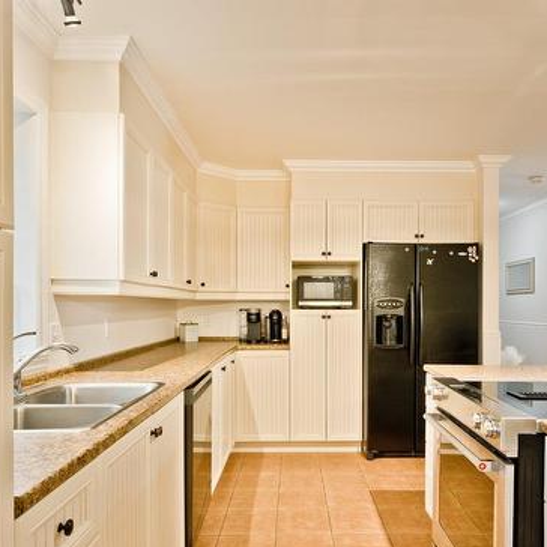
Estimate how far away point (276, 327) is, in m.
4.668
